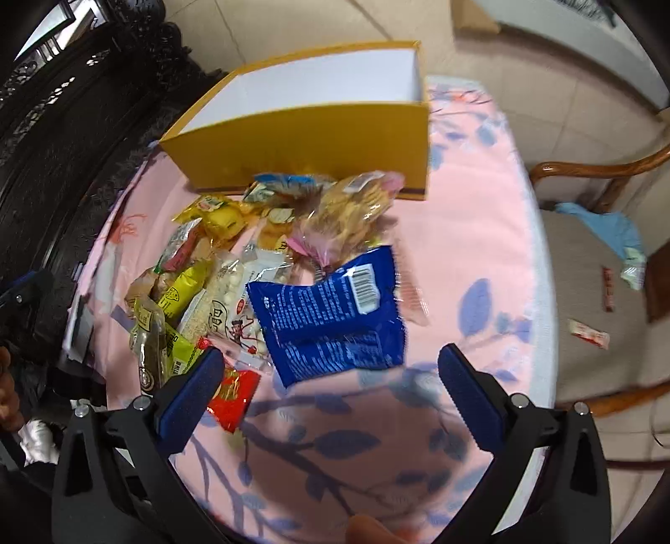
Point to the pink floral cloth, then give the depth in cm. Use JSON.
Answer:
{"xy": [461, 233], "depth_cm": 23.4}

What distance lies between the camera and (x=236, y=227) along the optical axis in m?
0.277

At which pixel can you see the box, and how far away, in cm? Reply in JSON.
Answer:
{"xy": [310, 134], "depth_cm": 21.0}

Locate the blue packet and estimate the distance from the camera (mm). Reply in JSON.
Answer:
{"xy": [336, 318], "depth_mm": 172}

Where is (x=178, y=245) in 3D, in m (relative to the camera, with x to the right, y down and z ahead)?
(-0.169, -0.031, 0.245)

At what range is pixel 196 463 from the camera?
18.6 centimetres

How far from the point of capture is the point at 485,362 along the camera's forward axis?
17.9cm

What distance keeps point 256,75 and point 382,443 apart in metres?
0.547

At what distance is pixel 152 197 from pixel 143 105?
0.879 feet

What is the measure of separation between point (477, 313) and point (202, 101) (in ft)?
1.496

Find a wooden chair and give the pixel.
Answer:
(575,279)

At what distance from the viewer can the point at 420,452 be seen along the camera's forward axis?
162mm

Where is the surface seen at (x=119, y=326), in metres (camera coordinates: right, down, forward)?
(-0.307, 0.075, 0.271)

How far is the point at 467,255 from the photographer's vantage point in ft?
0.735

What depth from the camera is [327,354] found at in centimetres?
18.9

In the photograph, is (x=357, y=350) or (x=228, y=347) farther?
(x=228, y=347)

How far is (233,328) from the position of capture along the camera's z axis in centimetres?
20.3

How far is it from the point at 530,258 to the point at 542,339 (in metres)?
0.083

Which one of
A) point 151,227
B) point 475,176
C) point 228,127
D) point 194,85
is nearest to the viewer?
point 228,127

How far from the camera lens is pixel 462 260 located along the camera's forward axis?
223 mm

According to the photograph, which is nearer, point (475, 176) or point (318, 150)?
point (318, 150)
